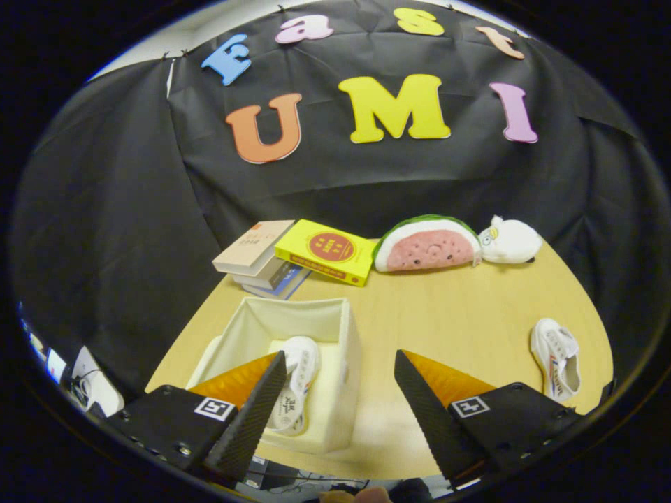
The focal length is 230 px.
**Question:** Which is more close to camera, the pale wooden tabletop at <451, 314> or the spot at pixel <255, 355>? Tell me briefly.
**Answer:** Going with the spot at pixel <255, 355>.

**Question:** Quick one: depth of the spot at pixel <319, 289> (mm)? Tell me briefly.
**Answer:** Close to 619 mm.

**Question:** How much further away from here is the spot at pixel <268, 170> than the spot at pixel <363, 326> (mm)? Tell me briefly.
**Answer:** 351 mm behind.

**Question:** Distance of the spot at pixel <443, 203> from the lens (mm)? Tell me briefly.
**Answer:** About 764 mm from the camera.

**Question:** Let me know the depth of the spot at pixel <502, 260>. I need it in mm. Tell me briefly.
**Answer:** That's 513 mm.

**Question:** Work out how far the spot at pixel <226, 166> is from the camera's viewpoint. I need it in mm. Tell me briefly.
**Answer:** It's roughly 824 mm from the lens.

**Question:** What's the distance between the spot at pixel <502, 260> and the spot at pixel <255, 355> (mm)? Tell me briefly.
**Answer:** They're about 677 mm apart.

